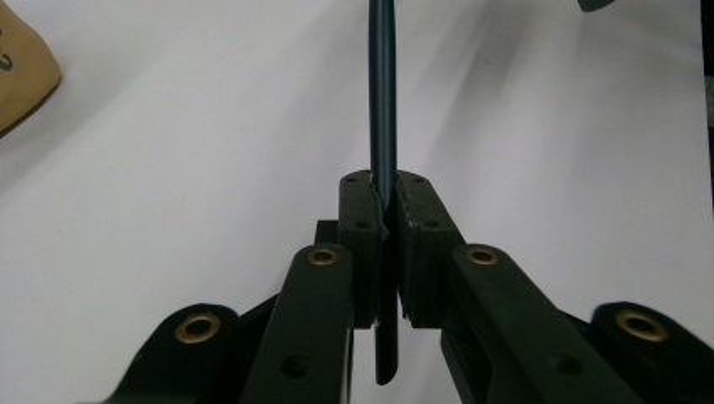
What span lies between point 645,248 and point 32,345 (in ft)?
0.809

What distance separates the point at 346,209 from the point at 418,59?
0.166 meters

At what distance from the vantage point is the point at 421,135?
0.190 meters

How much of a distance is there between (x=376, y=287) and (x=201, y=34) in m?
0.220

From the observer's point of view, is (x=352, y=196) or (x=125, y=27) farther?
(x=125, y=27)

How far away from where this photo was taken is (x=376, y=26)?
92 mm

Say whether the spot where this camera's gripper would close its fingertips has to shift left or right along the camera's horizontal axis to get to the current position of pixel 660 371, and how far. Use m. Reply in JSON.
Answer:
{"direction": "right", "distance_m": 0.033}

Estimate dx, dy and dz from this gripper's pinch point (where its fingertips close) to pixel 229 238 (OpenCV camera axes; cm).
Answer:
(-6.4, 1.3, 4.4)

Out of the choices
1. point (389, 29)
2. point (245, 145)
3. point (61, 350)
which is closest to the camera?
point (389, 29)

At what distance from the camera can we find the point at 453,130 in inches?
7.58

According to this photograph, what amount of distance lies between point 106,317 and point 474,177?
16.6 centimetres

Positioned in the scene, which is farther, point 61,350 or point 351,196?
point 61,350

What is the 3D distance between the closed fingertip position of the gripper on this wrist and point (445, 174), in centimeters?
7.4

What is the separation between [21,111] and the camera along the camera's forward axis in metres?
0.184

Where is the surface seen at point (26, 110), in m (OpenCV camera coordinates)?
(-0.170, -0.047, 0.186)

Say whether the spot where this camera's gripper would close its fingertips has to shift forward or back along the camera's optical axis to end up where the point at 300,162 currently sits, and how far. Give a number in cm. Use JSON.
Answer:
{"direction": "forward", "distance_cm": 6.7}

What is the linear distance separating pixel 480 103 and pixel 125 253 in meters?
0.190

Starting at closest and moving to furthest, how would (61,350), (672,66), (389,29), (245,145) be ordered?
1. (389,29)
2. (61,350)
3. (245,145)
4. (672,66)

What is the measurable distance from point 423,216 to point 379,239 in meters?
0.012

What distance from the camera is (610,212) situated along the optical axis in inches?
6.59

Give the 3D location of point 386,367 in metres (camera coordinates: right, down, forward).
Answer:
(0.008, 0.045, 0.099)

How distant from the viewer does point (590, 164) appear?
7.19 inches

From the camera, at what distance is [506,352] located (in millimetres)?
54

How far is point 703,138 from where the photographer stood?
0.193m

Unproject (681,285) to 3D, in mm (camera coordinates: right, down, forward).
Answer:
(133, 34, 149)

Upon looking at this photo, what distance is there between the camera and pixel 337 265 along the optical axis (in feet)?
0.230

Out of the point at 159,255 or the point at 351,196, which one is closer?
the point at 351,196
